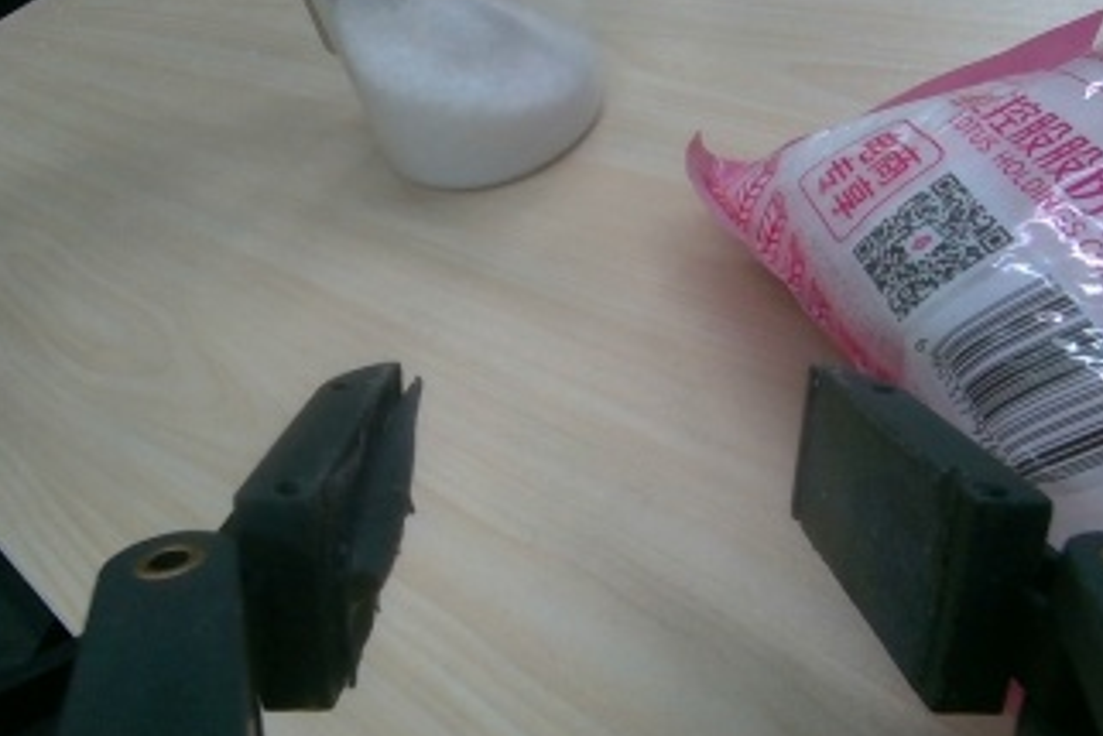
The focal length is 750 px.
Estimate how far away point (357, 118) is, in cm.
29.5
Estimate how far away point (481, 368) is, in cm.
19.4
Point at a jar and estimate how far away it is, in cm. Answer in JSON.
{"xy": [471, 70], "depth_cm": 21.2}
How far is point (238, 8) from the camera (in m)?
0.405
